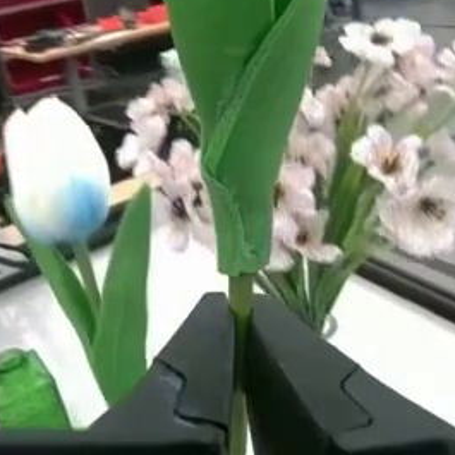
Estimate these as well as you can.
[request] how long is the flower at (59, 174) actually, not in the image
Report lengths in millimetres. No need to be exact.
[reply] 49 millimetres
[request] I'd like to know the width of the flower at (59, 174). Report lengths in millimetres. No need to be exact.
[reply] 32 millimetres
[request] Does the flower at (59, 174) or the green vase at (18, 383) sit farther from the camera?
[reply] the green vase
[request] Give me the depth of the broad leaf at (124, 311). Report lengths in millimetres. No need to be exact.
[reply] 175 millimetres
